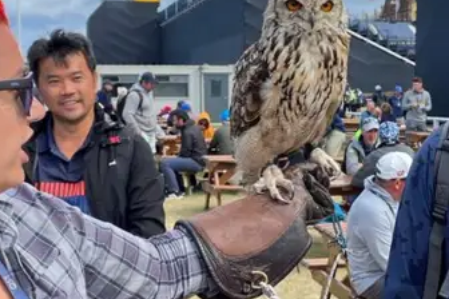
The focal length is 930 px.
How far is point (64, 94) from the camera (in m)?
2.103
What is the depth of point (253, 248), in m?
1.379
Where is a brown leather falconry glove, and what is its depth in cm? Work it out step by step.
Pixel: (253, 242)
Edges: (202, 294), (316, 202)
Size in pixels = sqrt((316 - 202)^2 + (294 - 202)^2) = 146 px
Physical size ≈ 21.8 cm
Distance = focal length * physical size / size in pixels = 930 * 21.8 / 146 = 138.9 cm
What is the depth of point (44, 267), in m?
1.134
